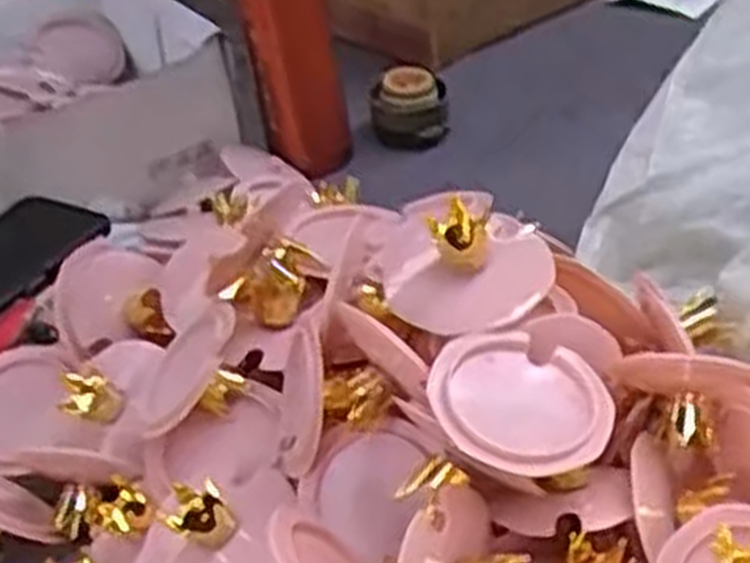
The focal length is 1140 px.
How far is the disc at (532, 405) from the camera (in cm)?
47.3
